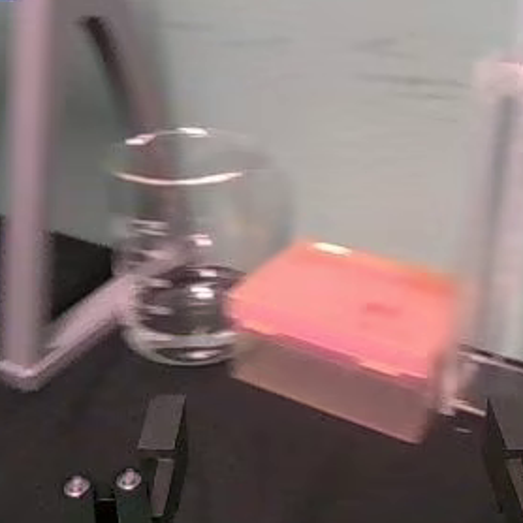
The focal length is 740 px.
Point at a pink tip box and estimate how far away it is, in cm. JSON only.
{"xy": [350, 332], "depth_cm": 37.3}
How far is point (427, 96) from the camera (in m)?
0.411
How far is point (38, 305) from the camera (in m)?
0.402
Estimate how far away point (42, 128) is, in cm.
38.0
